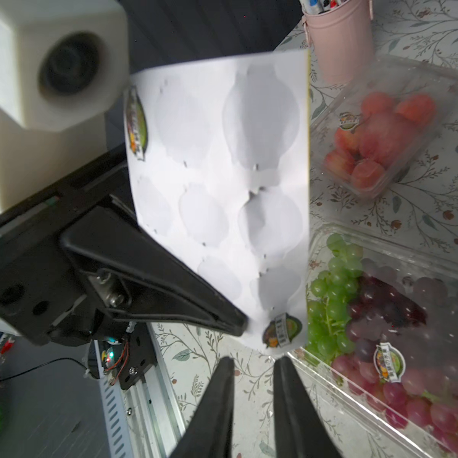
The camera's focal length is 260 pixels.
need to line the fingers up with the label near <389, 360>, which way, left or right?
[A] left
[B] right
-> [B] right
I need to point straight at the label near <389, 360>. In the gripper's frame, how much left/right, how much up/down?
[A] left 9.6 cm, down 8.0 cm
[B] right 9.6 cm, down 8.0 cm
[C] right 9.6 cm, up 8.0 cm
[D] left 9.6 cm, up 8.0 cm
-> [B] right 9.6 cm, down 8.0 cm
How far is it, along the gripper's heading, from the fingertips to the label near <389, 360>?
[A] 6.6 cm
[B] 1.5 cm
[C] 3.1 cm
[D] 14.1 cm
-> [A] 6.6 cm
